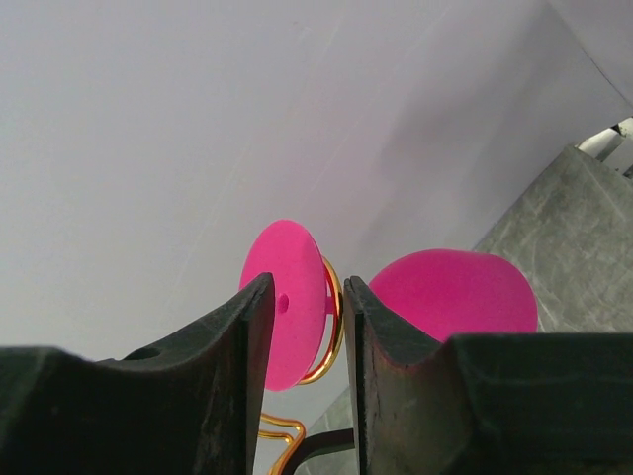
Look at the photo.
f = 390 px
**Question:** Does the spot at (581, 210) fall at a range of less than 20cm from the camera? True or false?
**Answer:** False.

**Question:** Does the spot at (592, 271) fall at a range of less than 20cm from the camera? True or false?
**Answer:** False.

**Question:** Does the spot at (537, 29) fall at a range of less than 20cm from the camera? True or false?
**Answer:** False.

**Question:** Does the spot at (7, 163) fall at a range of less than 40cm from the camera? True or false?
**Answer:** True.

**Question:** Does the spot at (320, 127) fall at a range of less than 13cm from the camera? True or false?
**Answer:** False.

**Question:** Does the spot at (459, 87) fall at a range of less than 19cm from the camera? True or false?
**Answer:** False.

